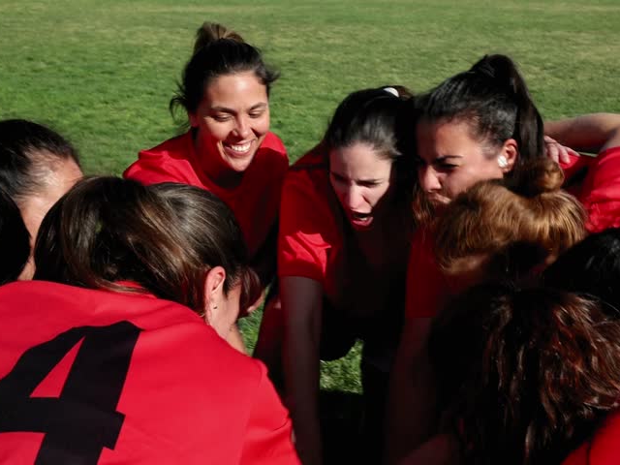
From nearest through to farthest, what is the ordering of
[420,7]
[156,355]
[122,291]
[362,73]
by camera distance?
[156,355] < [122,291] < [362,73] < [420,7]

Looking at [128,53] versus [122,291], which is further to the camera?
[128,53]

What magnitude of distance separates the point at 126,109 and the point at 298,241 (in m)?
6.78

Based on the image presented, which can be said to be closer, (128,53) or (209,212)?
(209,212)

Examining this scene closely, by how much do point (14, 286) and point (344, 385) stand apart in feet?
7.13

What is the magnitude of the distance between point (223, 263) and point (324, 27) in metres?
16.3

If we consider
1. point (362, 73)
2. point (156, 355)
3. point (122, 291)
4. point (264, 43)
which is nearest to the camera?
point (156, 355)

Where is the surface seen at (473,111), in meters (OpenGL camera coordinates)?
(0.55, 0.41, -2.80)

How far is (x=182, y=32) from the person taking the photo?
54.0 feet

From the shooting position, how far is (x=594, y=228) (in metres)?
2.55

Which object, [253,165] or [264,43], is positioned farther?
[264,43]

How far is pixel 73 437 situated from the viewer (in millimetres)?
1528

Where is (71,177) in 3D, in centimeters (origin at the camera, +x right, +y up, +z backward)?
(-86, 20, -298)

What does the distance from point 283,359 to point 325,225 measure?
517 mm

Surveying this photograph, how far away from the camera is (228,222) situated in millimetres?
2364

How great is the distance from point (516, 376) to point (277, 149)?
2238 millimetres

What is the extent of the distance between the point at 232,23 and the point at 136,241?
1635 cm

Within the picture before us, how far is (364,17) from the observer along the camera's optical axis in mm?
20241

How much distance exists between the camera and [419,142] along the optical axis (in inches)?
112

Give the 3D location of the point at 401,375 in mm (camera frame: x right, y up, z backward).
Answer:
(302, -472, -2740)

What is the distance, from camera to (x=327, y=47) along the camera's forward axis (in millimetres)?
14861

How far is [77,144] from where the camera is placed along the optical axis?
765cm

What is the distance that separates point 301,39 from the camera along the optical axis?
52.3 ft
